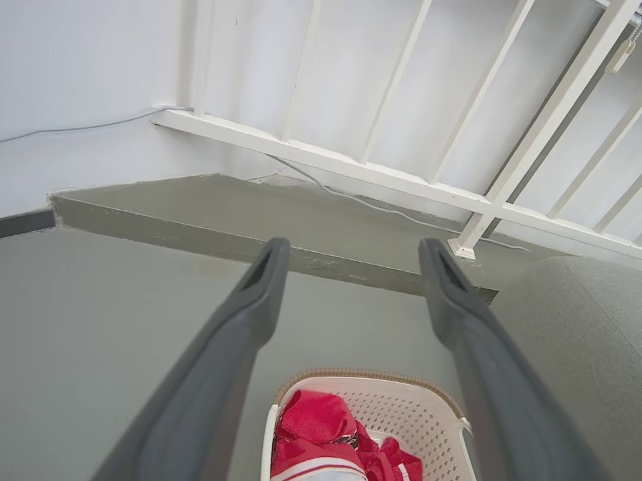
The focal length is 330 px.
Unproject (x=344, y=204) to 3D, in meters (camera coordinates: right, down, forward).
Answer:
(0.074, -0.113, 0.993)

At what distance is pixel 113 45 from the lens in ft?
1.865

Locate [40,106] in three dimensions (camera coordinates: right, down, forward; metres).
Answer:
(-0.480, -0.230, 0.558)

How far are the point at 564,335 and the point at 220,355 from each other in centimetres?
61.7

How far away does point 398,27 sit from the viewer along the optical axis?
0.806 metres

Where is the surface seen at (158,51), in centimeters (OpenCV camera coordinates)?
(-31.3, -36.4, 62.2)

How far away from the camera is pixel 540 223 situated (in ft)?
2.933

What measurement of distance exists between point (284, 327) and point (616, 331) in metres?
0.565

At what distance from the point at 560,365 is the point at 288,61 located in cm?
88.4

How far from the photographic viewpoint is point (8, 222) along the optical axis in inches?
25.30

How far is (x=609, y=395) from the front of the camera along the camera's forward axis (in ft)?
1.369

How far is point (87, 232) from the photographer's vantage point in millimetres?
724

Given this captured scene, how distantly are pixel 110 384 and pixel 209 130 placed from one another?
516 millimetres

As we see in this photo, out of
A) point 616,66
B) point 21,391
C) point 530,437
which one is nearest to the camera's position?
point 530,437

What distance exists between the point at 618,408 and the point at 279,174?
0.942 m

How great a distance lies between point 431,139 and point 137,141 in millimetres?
805

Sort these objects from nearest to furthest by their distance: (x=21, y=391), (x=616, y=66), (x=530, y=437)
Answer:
1. (x=530, y=437)
2. (x=21, y=391)
3. (x=616, y=66)

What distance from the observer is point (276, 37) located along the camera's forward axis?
76.6cm

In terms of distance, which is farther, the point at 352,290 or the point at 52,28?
the point at 352,290

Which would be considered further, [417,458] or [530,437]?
[417,458]

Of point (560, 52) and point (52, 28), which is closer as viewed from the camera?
point (52, 28)

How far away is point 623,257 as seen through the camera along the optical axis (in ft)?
3.403

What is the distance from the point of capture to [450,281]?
85 millimetres
